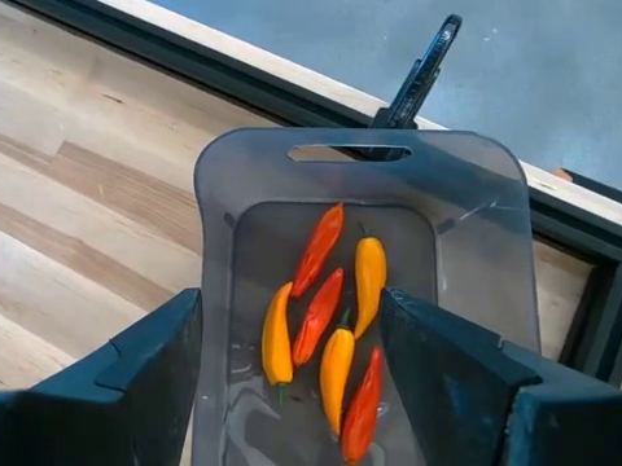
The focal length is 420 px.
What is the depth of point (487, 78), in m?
1.20
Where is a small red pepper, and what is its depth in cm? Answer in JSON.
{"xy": [362, 414], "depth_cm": 21.9}
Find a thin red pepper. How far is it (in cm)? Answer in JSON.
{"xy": [331, 225], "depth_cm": 24.2}
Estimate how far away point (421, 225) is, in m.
0.25
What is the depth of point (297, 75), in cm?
27.1
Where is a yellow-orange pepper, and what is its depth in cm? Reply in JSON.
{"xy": [371, 258], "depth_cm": 23.6}
